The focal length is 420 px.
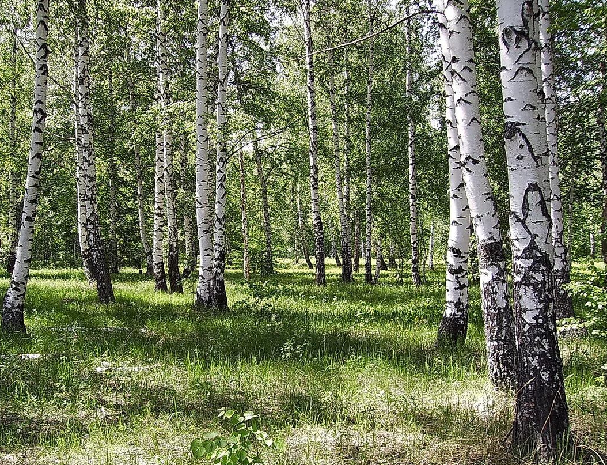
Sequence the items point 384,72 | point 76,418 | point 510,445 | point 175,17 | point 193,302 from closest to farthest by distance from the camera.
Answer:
point 510,445 < point 76,418 < point 193,302 < point 175,17 < point 384,72

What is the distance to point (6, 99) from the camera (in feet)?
56.8

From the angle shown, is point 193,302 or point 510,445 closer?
point 510,445

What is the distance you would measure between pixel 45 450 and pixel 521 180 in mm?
4817

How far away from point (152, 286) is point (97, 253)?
5005 millimetres

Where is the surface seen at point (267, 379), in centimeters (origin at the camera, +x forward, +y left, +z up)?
(546, 48, -194)

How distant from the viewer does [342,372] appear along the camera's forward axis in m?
5.77

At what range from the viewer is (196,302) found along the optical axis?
9875 millimetres

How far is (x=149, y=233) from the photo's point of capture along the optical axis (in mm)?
28918

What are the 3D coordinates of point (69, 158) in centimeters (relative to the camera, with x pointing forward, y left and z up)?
(1711, 971, 307)

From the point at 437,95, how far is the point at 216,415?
18.3 metres

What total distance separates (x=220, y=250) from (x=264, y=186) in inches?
433

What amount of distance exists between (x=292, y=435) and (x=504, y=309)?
9.36 feet

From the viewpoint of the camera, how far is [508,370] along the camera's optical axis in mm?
4932

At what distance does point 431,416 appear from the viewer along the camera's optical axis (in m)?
4.45

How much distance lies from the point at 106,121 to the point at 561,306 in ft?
54.7

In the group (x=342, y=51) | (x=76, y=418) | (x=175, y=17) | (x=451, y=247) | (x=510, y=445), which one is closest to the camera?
(x=510, y=445)

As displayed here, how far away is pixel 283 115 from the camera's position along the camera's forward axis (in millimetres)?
15248

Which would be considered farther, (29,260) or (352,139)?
(352,139)

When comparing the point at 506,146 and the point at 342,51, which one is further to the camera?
the point at 342,51

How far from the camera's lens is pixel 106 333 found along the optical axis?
7.53 m

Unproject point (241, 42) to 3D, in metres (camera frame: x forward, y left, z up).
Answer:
(15.94, 2.37, 7.12)

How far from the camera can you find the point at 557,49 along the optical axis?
457 inches
